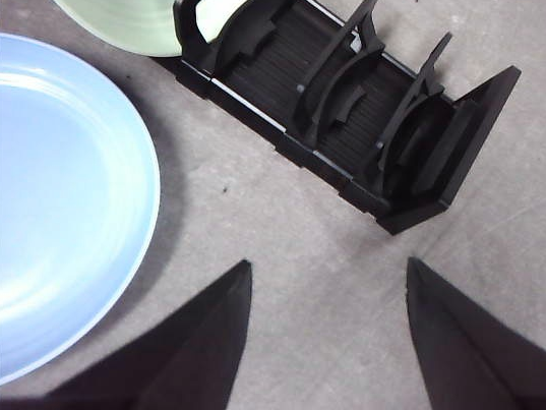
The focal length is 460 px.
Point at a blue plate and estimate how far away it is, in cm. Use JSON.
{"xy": [77, 176], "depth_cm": 28.1}
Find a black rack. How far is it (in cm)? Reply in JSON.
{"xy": [307, 76], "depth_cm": 26.3}
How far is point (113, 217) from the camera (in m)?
0.281
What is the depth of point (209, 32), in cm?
31.4
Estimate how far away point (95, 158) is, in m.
0.287
